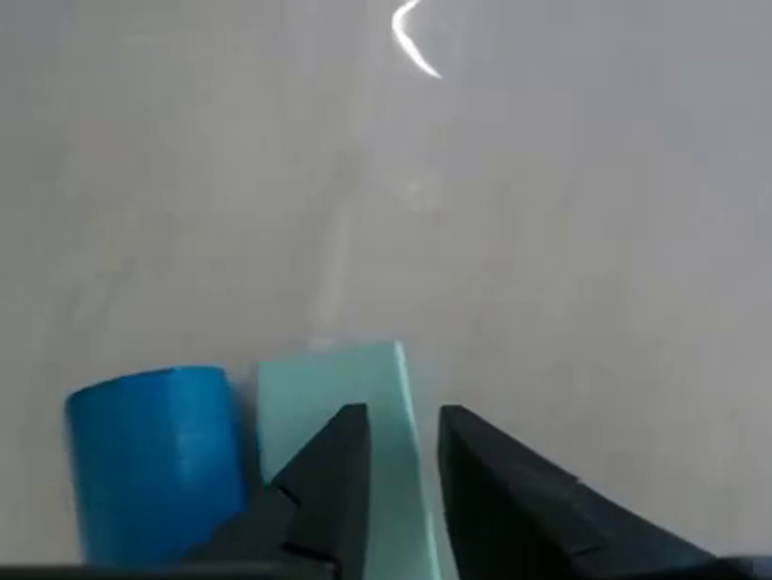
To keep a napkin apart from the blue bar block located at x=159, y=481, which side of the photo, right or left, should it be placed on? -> Right.
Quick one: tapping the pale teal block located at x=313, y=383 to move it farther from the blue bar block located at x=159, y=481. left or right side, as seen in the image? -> Left.
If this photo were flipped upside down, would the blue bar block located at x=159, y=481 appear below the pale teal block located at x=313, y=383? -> No.
